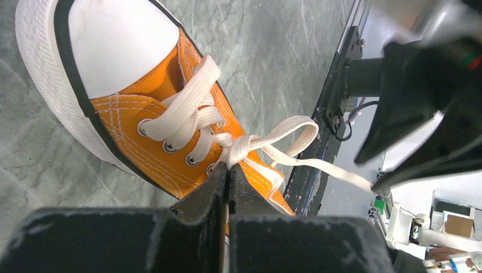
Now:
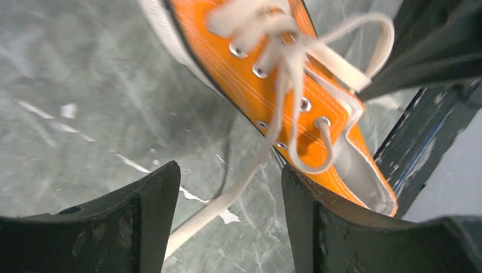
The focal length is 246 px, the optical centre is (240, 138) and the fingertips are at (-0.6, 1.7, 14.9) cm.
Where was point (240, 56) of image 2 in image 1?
[172, 151]
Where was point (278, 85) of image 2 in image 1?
[211, 172]
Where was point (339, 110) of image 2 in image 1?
[264, 183]
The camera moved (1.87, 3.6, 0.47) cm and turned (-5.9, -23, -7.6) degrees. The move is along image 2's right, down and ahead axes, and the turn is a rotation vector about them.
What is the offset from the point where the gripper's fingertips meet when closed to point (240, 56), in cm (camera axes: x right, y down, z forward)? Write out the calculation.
In image 1: (172, 151)
Lens distortion: small
With the camera's turn undone = (172, 151) rotated by (5.9, 23, 7.6) degrees = (273, 123)
Parallax in y = 123 - 56 = 67 px
Pixels from centre = 123 - 138 = -15 px
Depth = (focal length · move down - pixels from centre · move ahead) / parallax = (246 · 3.6 - (-15) · 0.47) / 67 = (885.6 - (-7.05)) / 67 = 892.65 / 67 = 13.3 cm
Right of the camera = (x - centre x) · depth / focal length = (240 - 240) · 13.3 / 246 = 0.0 cm
Down from the camera = (y - centre y) · depth / focal length = (56 - 138) · 13.3 / 246 = -4.4 cm
From the fingertips = (right, down, depth) - fingertips = (0.0, -4.4, 13.3) - (-0.6, 1.7, 14.9) = (0.6, -6.1, -1.6) cm
Between the fingers? no
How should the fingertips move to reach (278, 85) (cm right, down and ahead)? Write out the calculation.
In image 1: (211, 172)
Lens distortion: small
With the camera's turn undone = (211, 172) rotated by (5.9, 23, 7.6) degrees = (309, 149)
Parallax in y = 149 - 85 = 64 px
Pixels from centre = 149 - 138 = 11 px
Depth = (focal length · move down - pixels from centre · move ahead) / parallax = (246 · 3.6 - 11 · 0.47) / 64 = (885.6 - 5.17) / 64 = 880.43 / 64 = 13.8 cm
Right of the camera = (x - centre x) · depth / focal length = (278 - 240) · 13.8 / 246 = 2.1 cm
Down from the camera = (y - centre y) · depth / focal length = (85 - 138) · 13.8 / 246 = -3.0 cm
From the fingertips = (right, down, depth) - fingertips = (2.1, -3.0, 13.8) - (-0.6, 1.7, 14.9) = (2.7, -4.7, -1.1) cm
Between the fingers? no
